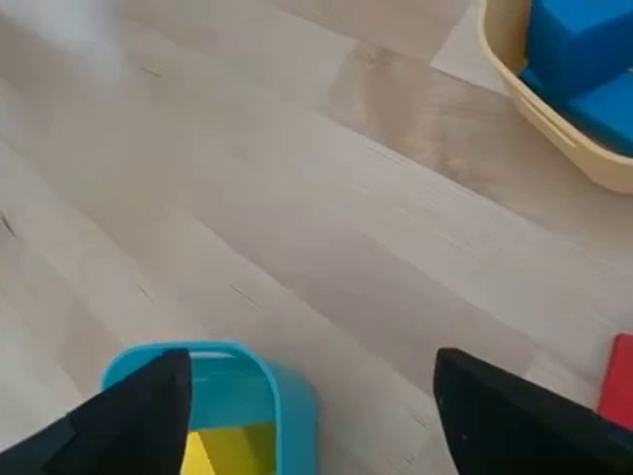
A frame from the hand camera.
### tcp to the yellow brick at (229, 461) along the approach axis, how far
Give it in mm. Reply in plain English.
The axial distance from the jaws to the yellow brick at (229, 461) is 94 mm.

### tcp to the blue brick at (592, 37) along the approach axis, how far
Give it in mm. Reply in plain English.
The axial distance from the jaws to the blue brick at (592, 37) is 118 mm.

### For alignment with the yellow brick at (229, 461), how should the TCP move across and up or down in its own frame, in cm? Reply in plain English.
Aligning the claw with the yellow brick at (229, 461) in gripper coordinates takes 3.0 cm to the left and 10.2 cm down.

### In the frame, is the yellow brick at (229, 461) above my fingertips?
No.

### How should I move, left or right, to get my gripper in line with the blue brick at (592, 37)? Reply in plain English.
To grasp the blue brick at (592, 37), the jaws have to slide right.

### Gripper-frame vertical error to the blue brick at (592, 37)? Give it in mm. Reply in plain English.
In the gripper's frame, the vertical correction needed to align with the blue brick at (592, 37) is 75 mm up.

